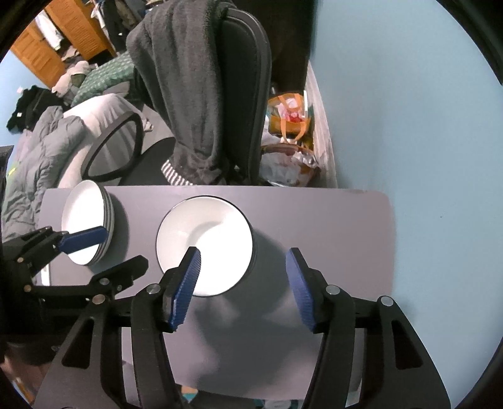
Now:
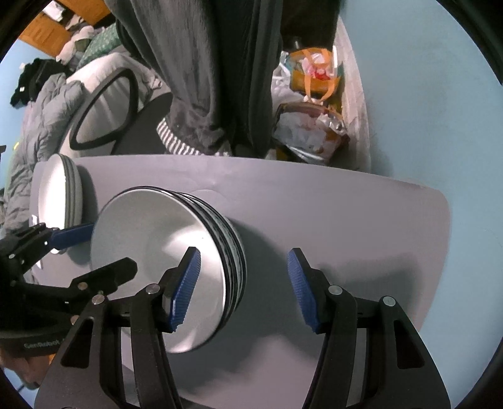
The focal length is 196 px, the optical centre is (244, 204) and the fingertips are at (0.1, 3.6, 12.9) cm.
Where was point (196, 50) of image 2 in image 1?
[206, 110]
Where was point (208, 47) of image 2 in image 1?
[217, 109]
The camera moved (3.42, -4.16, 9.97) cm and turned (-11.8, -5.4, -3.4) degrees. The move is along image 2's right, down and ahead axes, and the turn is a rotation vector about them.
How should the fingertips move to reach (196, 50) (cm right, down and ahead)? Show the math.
Same point in image 1: (206, 110)
Lens distortion: too large to triangulate
Depth: about 19.2 cm
Right of the camera: about -6.2 cm
Down from the camera: about -20.2 cm
Offset = (right, down, depth) - fingertips = (-6.2, -20.2, 19.2) - (0.1, 3.6, 12.9) = (-6.3, -23.8, 6.3) cm
Would closing now pinch that exact spot? no
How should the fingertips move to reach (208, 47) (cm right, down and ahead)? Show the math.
Same point in image 1: (217, 109)
Lens distortion: too large to triangulate
Depth: about 17.4 cm
Right of the camera: about -4.2 cm
Down from the camera: about -18.7 cm
Offset = (right, down, depth) - fingertips = (-4.2, -18.7, 17.4) - (0.1, 3.6, 12.9) = (-4.3, -22.3, 4.5) cm
Would closing now pinch that exact spot? no
